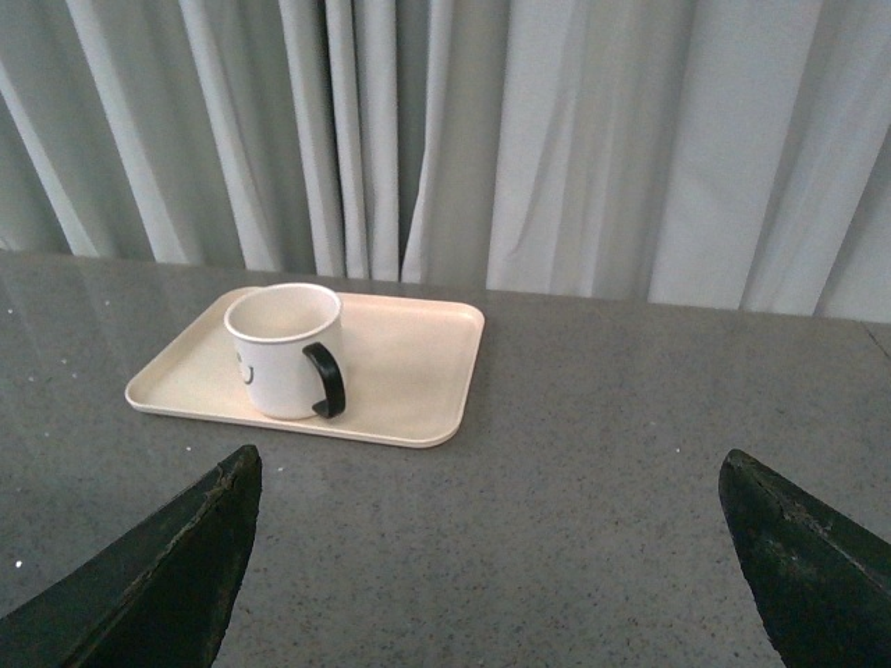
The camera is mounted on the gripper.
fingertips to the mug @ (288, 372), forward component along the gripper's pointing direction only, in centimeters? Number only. 29.4
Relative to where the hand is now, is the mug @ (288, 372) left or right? left
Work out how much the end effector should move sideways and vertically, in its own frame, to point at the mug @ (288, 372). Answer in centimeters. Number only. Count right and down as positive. -13.4, 17.4
